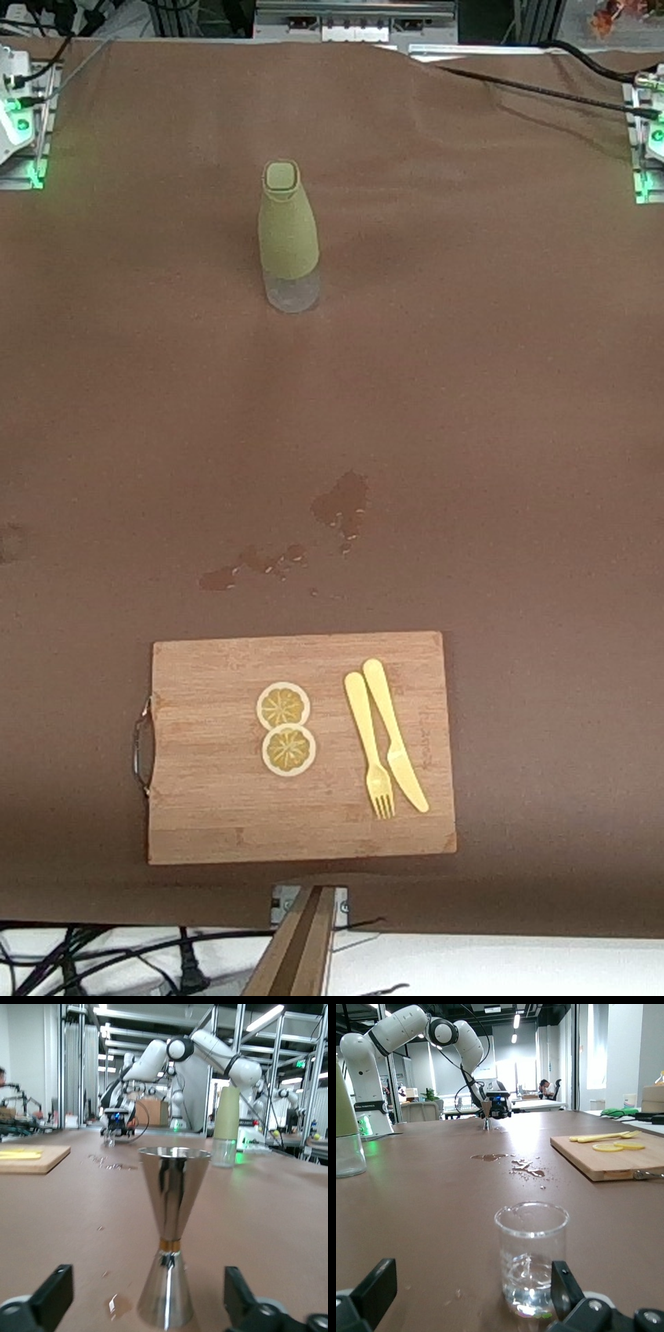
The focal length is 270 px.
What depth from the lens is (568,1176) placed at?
1.440 feet

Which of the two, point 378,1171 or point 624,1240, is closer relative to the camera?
point 624,1240

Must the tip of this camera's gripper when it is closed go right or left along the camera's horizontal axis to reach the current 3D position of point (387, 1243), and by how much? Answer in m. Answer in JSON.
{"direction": "left", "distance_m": 0.099}

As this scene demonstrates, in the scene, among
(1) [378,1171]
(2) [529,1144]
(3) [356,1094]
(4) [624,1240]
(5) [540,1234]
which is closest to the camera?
(5) [540,1234]

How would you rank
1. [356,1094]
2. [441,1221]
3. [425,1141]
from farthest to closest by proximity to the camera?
[356,1094]
[425,1141]
[441,1221]

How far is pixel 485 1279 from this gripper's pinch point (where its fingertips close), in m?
0.049

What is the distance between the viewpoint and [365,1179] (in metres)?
0.499

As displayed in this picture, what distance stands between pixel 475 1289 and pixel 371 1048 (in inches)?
41.65

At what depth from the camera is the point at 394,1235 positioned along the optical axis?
0.282 m

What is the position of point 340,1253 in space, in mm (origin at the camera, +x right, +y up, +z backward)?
(-156, -84, -252)

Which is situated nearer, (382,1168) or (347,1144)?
(347,1144)

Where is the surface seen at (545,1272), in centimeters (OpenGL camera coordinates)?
(3.4, -7.8, -19.7)

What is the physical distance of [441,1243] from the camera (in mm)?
262

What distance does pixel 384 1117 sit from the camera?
3.584ft

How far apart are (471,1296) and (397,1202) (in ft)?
0.751

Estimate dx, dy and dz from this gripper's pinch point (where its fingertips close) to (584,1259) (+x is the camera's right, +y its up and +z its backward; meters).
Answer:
(0.085, -0.016, -0.058)

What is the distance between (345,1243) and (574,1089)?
163.1 centimetres

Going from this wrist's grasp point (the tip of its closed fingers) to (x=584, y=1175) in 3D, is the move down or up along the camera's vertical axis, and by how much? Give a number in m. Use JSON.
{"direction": "up", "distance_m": 0.049}

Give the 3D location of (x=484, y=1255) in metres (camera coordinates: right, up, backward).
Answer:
(-0.014, -0.078, -0.235)

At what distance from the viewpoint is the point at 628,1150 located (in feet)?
1.684

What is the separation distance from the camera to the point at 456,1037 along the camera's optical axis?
107.6 centimetres

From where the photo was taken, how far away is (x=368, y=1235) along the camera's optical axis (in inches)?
11.26

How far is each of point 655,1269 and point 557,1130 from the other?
2.564 feet

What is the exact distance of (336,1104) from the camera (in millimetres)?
497

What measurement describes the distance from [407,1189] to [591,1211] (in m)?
0.283

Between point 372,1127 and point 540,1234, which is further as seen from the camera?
point 372,1127

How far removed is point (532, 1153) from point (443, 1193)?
278mm
